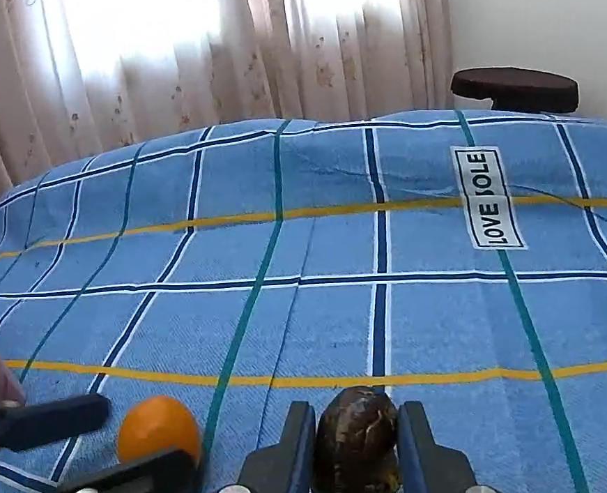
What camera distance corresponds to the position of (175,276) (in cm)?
29.2

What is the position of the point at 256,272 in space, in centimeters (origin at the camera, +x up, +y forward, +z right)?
(-1.6, 27.6, -3.1)

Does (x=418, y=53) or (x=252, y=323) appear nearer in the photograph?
(x=252, y=323)

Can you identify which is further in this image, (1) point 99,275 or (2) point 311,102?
(2) point 311,102

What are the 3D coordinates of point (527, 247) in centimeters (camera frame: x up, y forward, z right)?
(0.3, 25.0, 14.4)

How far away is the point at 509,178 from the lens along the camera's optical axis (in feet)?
0.920

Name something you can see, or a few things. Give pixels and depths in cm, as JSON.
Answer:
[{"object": "dark stool", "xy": [515, 86], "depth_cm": 158.8}, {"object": "dark brown wrinkled fruit", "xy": [358, 448], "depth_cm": 10.5}]

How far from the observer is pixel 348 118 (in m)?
1.744

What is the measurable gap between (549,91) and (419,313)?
1782mm

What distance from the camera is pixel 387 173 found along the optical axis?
308 millimetres

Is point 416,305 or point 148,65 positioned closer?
point 416,305

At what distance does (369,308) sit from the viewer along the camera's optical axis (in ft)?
0.737

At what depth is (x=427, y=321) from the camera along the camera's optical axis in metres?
0.207

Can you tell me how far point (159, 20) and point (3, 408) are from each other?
127.3cm

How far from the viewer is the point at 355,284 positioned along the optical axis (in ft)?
0.805

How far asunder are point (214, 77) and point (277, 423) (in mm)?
1344

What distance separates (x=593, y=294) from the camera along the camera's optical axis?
0.198 m
